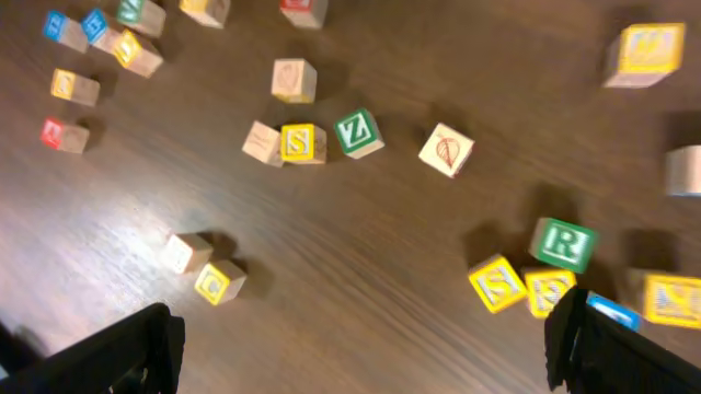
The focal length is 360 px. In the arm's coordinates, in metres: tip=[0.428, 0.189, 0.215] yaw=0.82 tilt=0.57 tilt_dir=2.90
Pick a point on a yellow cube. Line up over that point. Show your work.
Yellow cube: at (673, 291)
Where the gripper would land: (423, 252)
Error right in the picture ≈ 0.161 m
Error up in the picture ≈ -0.016 m
Picture right, in the arm's axes = (cos(yaw), sin(yaw)) = (cos(0.82), sin(0.82)) = (0.682, 0.731)
Picture up, in the arm's axes = (-sin(yaw), cos(yaw)) = (-0.731, 0.682)
Move = error right × picture right + error up × picture up = 0.161 × (0.682, 0.731) + (-0.016) × (-0.731, 0.682) = (0.121, 0.107) m
Goal = tip + move = (0.428, 0.189) + (0.121, 0.107) = (0.549, 0.296) m
Length of the move = √(0.121² + 0.107²) = 0.162 m
Lined up before moving (within 0.02 m)? 0.162 ≥ 0.02, so no
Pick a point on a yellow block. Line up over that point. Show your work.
Yellow block: at (500, 288)
Where the gripper would land: (423, 252)
Error right in the picture ≈ 0.058 m
Error up in the picture ≈ -0.021 m
Picture right, in the arm's axes = (cos(yaw), sin(yaw)) = (cos(0.82), sin(0.82)) = (0.682, 0.731)
Picture up, in the arm's axes = (-sin(yaw), cos(yaw)) = (-0.731, 0.682)
Move = error right × picture right + error up × picture up = 0.058 × (0.682, 0.731) + (-0.021) × (-0.731, 0.682) = (0.055, 0.028) m
Goal = tip + move = (0.428, 0.189) + (0.055, 0.028) = (0.483, 0.217) m
Length of the move = √(0.055² + 0.028²) = 0.062 m
Lined up before moving (within 0.02 m)? 0.062 ≥ 0.02, so no
